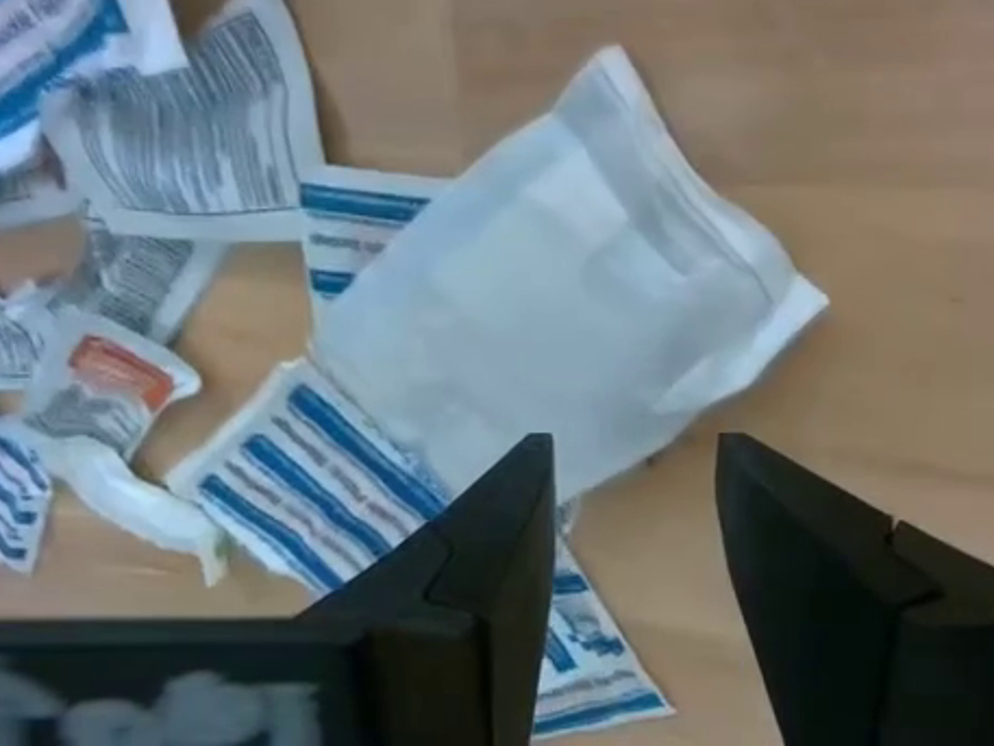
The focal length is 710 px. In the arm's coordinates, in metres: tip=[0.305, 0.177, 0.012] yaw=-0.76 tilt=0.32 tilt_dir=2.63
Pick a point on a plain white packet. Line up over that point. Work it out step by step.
Plain white packet: at (547, 314)
Spot straight below the gripper: (673, 423)
Offset right in the picture ≈ -0.023 m
Offset up in the picture ≈ 0.018 m
Picture right, in the arm's axes = (cos(yaw), sin(yaw)) = (cos(-0.76), sin(-0.76)) = (0.725, -0.689)
Picture up, in the arm's axes = (-sin(yaw), cos(yaw)) = (0.689, 0.725)
Move = offset right * picture right + offset up * picture up = -0.023 * (0.725, -0.689) + 0.018 * (0.689, 0.725) = (-0.004, 0.029) m
Goal = tip + move = (0.305, 0.177) + (-0.004, 0.029) = (0.301, 0.206) m
Length of the move = sqrt((-0.004)^2 + 0.029^2) = 0.029 m
Lined up already (within 0.02 m)? 0.029 >= 0.02, so no
